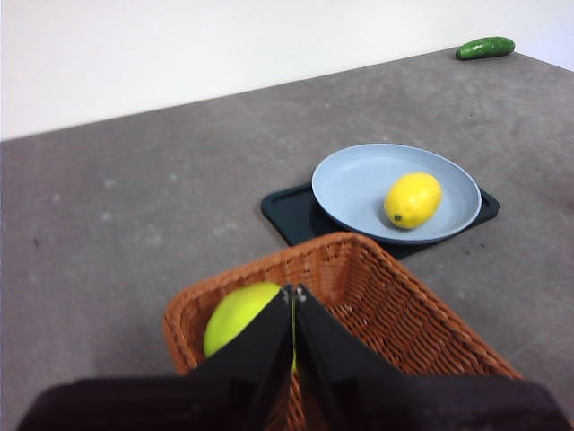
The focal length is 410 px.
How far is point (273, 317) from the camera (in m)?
0.11
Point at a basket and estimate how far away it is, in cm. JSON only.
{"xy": [383, 304], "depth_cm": 35.5}
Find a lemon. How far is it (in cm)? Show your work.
Location: (413, 197)
Edge pixels: (391, 221), (434, 177)
Apparent span = √((434 - 391)² + (221 - 177)²) = 62 px
Actual span ≈ 7.4 cm
Distance from the camera = focal length × actual span / apparent span = 410 × 7.4 / 62 = 48.9 cm
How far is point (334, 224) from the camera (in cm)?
48.7
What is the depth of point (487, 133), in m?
0.68
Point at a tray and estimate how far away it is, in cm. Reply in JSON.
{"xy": [291, 208], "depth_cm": 51.0}
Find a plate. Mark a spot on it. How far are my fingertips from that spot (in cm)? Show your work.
Where the fingertips would meet: pixel (293, 298), depth ≈ 13.3 cm
Plate: pixel (352, 181), depth ≈ 55.3 cm
Forward = object depth - fingertip depth = 55.3 - 13.3 = 42.0 cm
Right of the fingertips ≈ 7.9 cm
Down from the fingertips ≈ -7.4 cm
Total distance = √(forward² + right² + down²) = √(42.0² + 7.9² + (-7.4)²) = 43.4 cm
